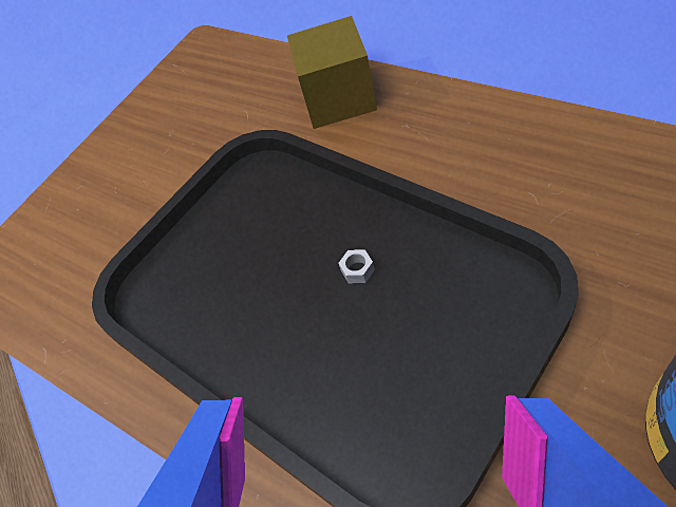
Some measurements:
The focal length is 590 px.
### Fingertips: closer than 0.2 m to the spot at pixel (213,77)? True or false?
false

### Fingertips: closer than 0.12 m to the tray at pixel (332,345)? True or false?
false

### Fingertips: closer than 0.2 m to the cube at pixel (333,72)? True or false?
false

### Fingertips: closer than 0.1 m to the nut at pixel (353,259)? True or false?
false

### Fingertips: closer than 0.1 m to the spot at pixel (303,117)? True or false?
false

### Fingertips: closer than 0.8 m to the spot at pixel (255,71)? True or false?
true

